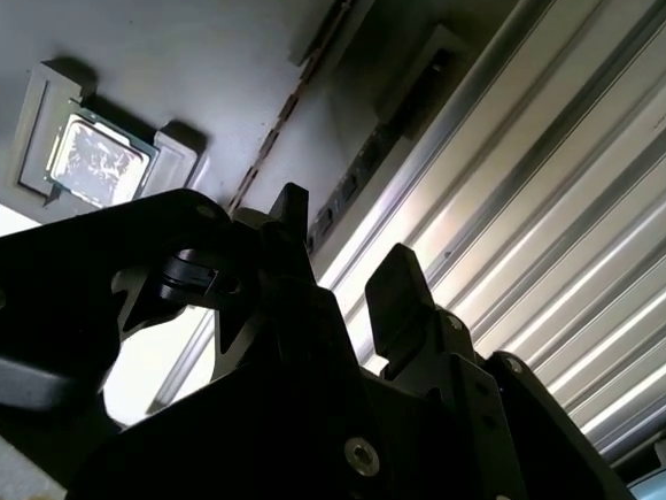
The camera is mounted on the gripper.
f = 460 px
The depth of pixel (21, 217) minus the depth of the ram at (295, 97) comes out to 1.5 inches.
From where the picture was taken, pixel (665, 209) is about 8.0 inches away.
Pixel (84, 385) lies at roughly 2.5 inches from the camera.
